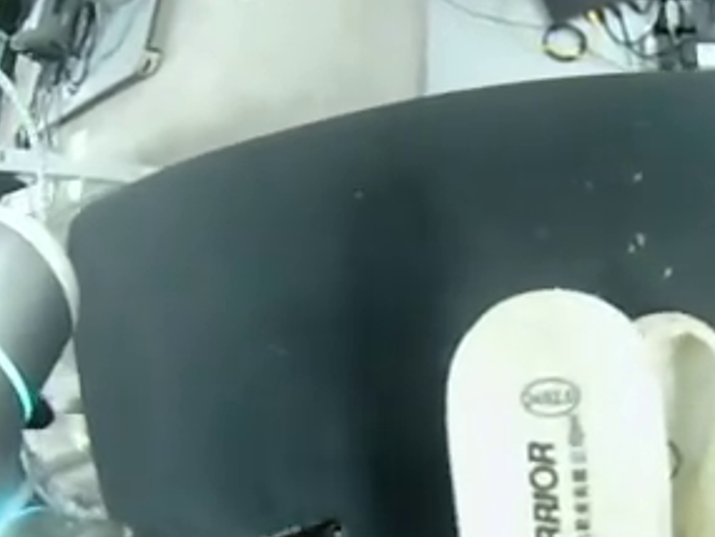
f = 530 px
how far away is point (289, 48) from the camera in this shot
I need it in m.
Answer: Roughly 1.322 metres
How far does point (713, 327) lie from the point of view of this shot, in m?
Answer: Roughly 0.245 metres
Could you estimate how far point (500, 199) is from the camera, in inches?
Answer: Roughly 12.1 inches
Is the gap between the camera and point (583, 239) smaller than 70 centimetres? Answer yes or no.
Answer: Yes
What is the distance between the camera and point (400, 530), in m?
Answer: Roughly 0.340 metres
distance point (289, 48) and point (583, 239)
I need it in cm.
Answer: Roughly 122.5 centimetres
